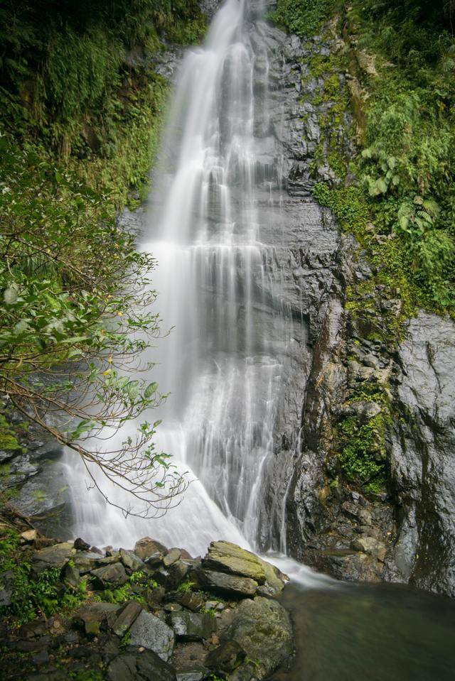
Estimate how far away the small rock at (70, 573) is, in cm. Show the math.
Endpoints: (70, 563), (70, 586)
Physical span: about 26.7 cm
Apparent span = 586 - 563 = 23 px
Focal length: about 410 px
Distance = focal length * physical span / apparent span = 410 * 26.7 / 23 = 476.0 cm
